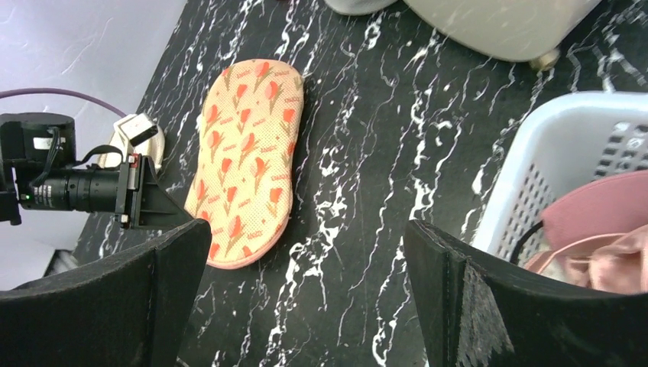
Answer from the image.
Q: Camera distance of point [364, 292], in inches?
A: 14.0 inches
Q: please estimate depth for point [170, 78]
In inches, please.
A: 28.5 inches
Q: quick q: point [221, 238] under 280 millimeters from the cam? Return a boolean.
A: false
